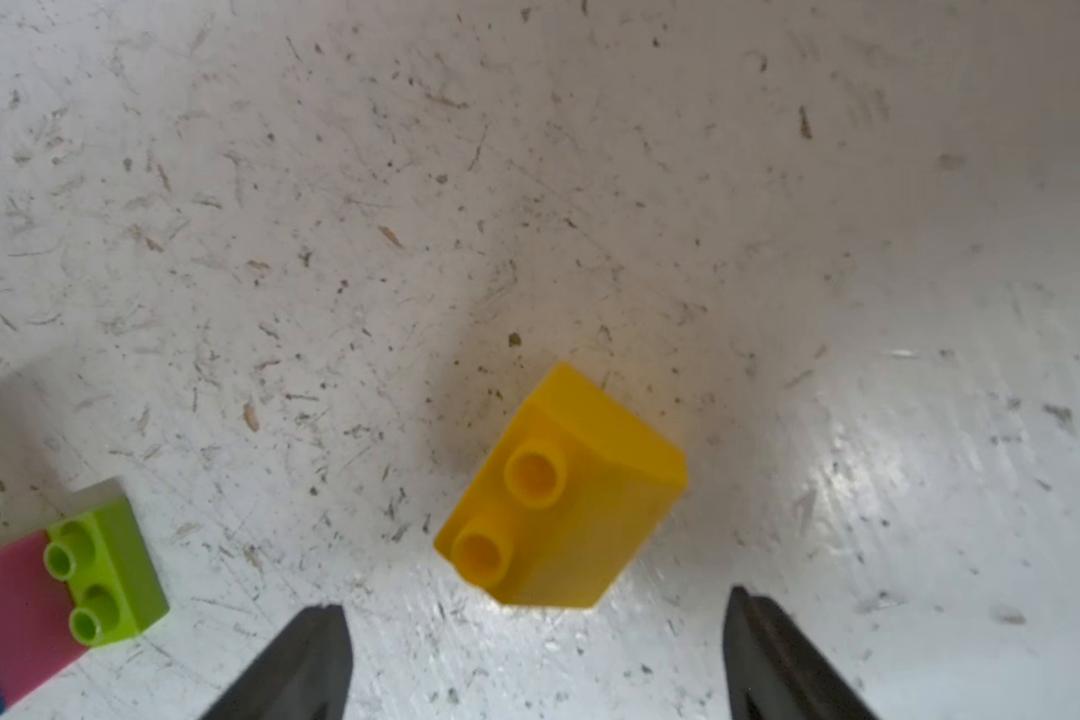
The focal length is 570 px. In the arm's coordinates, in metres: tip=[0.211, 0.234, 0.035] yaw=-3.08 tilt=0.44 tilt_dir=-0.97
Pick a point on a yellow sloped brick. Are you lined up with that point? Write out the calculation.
Yellow sloped brick: pixel (566, 497)
Spot straight below the gripper: (538, 617)
Offset right in the image ~ 0.006 m
Offset up in the image ~ 0.024 m
Image right, in the arm's axes = (cos(yaw), sin(yaw)) = (cos(-3.08), sin(-3.08)) = (-0.998, -0.062)
Image up, in the arm's axes = (-sin(yaw), cos(yaw)) = (0.062, -0.998)
Move = offset right * image right + offset up * image up = 0.006 * (-0.998, -0.062) + 0.024 * (0.062, -0.998) = (-0.005, -0.024) m
Target = tip + move = (0.211, 0.234) + (-0.005, -0.024) = (0.206, 0.210) m
Distance to move = sqrt((-0.005)**2 + (-0.024)**2) = 0.025 m
Lined up (within 0.02 m)? 0.025 >= 0.02, so no
